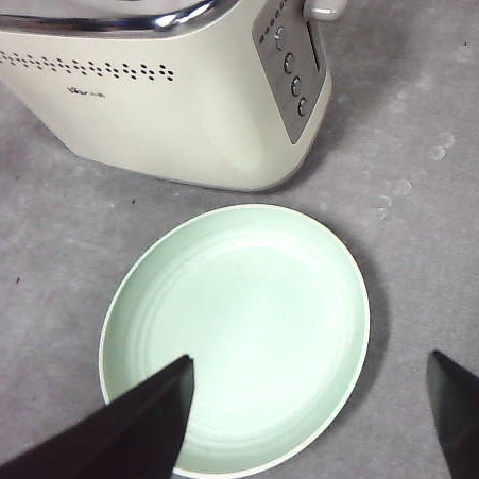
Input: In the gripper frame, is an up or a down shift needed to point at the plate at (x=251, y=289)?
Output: Move the gripper down.
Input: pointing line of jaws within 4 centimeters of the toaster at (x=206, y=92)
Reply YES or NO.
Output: NO.
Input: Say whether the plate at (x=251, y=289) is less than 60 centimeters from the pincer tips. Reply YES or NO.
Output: YES.
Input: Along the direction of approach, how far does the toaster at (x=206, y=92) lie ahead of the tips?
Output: Looks like 8.4 inches.
